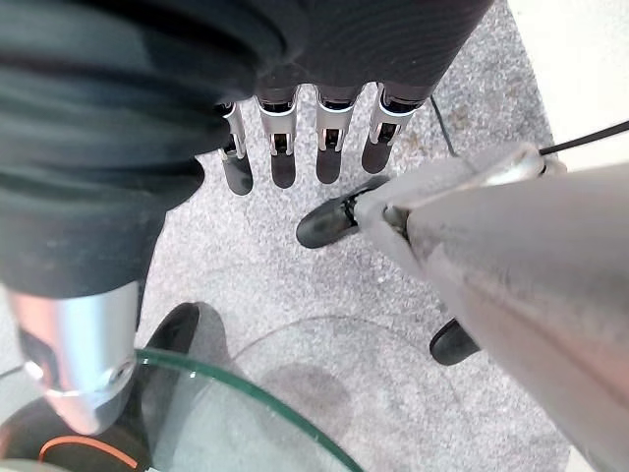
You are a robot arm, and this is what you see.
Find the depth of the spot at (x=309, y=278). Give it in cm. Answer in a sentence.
The depth of the spot at (x=309, y=278) is 61.7 centimetres.

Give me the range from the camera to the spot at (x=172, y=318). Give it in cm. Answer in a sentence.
In camera coordinates, the spot at (x=172, y=318) has a depth of 60.0 centimetres.

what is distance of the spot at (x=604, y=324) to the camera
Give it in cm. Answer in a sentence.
Along the camera's viewing axis, the spot at (x=604, y=324) is 7.2 centimetres out.

